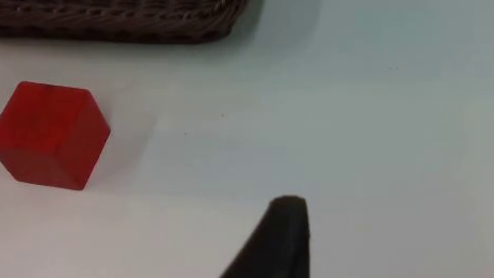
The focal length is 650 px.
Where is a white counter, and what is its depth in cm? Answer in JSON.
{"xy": [477, 2], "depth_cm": 53.1}
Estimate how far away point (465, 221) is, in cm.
41.0
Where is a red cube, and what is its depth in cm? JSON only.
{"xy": [52, 135], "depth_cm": 40.4}
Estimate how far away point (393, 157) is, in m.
0.44
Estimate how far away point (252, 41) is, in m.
0.51
